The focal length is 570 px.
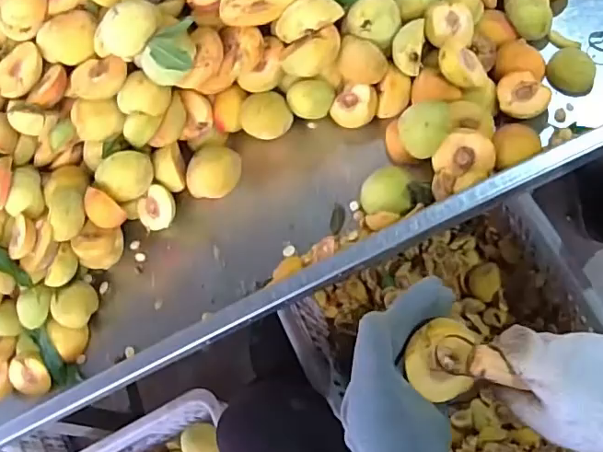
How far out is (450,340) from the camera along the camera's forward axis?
1.306 ft

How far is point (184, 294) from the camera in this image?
0.638 meters

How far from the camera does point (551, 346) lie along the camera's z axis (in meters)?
0.346

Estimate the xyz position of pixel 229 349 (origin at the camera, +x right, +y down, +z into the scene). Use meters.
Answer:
(-0.132, 0.222, 1.005)

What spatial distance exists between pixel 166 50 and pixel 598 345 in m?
0.478

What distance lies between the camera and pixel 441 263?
32.02 inches

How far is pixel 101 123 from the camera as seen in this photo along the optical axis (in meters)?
0.626

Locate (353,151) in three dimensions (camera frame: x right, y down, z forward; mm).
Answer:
(58, -84, 638)

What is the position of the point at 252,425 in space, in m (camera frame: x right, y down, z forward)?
(-0.049, 0.185, 0.508)

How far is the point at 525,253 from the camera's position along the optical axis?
753mm

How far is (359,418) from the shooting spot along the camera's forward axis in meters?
0.362

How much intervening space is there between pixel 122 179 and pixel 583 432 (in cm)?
53.4

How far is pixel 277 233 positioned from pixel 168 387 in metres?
0.481

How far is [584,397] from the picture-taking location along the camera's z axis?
0.318 m

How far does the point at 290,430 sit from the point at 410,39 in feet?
1.330

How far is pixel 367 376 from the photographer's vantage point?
0.368 metres
